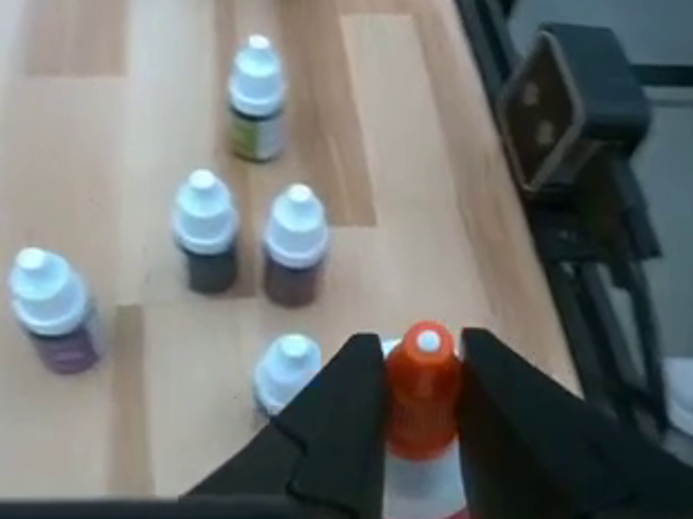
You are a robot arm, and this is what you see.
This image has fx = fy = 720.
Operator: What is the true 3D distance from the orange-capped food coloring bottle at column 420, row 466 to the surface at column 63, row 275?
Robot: approximately 11.5cm
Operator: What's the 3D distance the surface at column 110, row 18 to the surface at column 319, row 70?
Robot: approximately 8.8cm
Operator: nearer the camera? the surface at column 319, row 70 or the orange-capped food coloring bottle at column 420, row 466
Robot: the orange-capped food coloring bottle at column 420, row 466
